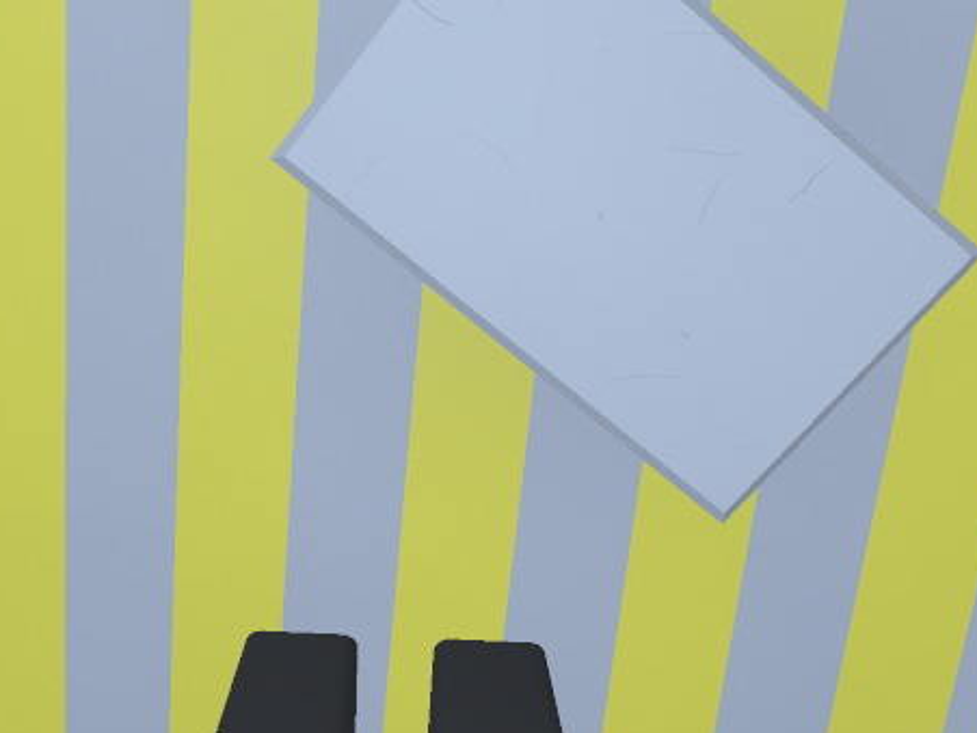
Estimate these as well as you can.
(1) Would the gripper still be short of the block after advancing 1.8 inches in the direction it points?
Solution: no
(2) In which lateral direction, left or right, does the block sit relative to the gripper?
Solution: right
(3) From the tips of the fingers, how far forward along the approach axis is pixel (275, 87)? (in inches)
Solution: 3.1
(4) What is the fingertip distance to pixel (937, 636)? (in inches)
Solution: 4.1
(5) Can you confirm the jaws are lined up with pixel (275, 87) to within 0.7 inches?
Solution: no
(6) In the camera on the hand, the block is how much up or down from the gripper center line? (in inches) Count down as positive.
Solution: -1.3
